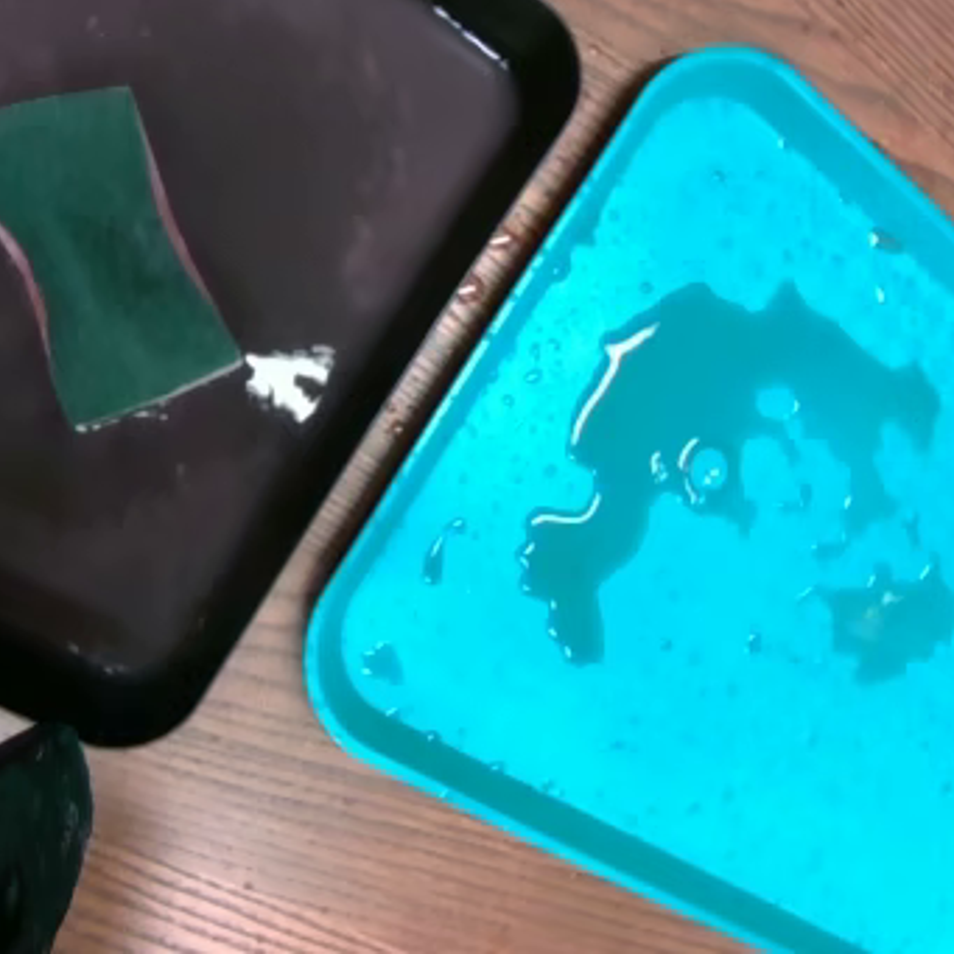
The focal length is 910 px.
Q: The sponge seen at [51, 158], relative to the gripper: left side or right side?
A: left
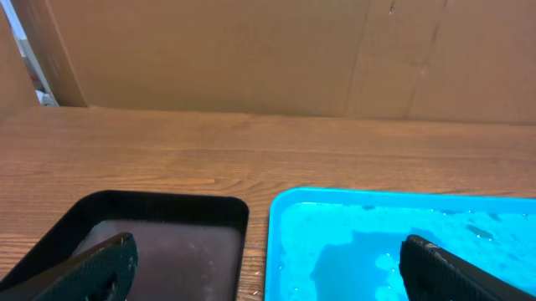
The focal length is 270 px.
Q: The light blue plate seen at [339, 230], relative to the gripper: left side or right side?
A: right
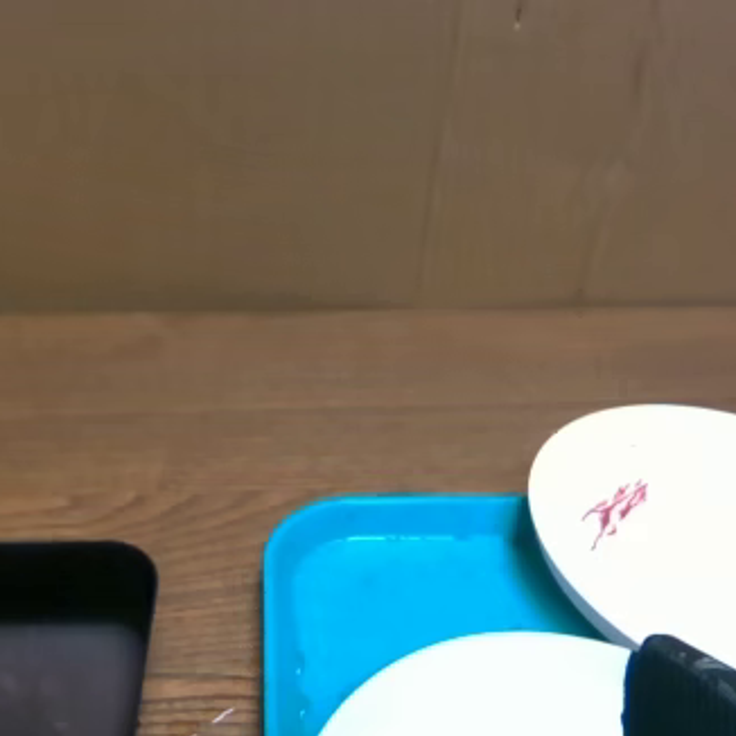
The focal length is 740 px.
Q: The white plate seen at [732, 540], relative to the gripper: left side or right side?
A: right
